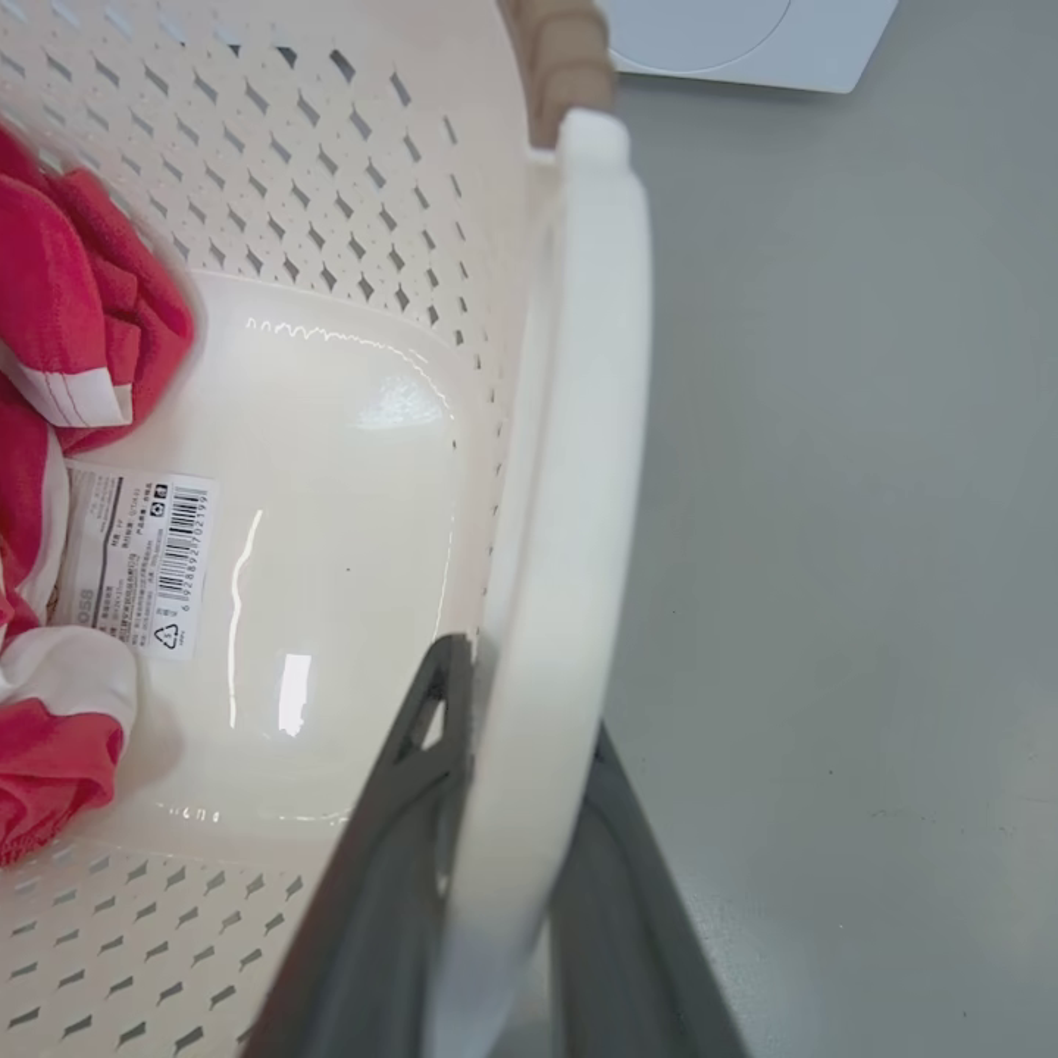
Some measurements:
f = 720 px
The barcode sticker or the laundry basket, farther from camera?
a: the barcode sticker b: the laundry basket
a
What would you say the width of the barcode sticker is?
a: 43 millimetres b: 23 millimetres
a
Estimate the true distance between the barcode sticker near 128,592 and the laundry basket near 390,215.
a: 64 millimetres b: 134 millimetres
b
